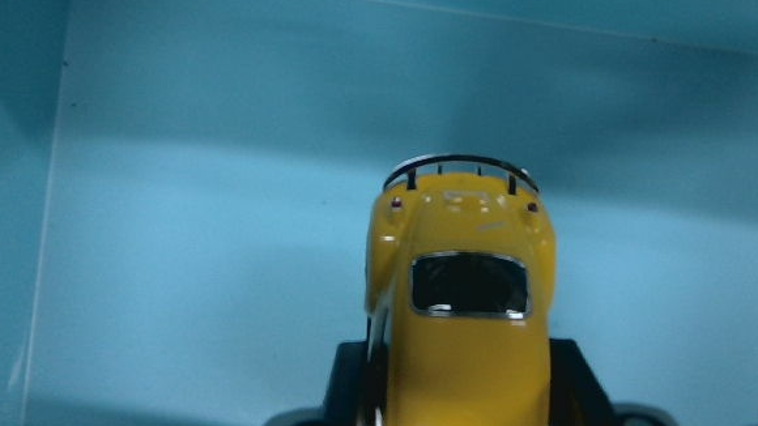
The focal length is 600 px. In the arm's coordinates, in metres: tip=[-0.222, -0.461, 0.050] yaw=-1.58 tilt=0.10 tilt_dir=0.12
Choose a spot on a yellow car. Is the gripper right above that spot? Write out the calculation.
Yellow car: at (461, 246)
Where the gripper would land: (456, 381)
Gap right in the image ≈ 0.001 m
Gap up in the image ≈ 0.038 m
Image right, in the arm's axes = (cos(yaw), sin(yaw)) = (cos(-1.58), sin(-1.58)) = (-0.009, -1.000)
Image up, in the arm's axes = (-sin(yaw), cos(yaw)) = (1.000, -0.009)
Move = gap right × image right + gap up × image up = 0.001 × (-0.009, -1.000) + 0.038 × (1.000, -0.009) = (0.038, -0.001) m
New position = tip + move = (-0.222, -0.461) + (0.038, -0.001) = (-0.184, -0.462) m
Length of the move = √(0.038² + (-0.001)²) = 0.038 m
Lined up (within 0.02 m)? 0.038 ≥ 0.02, so no
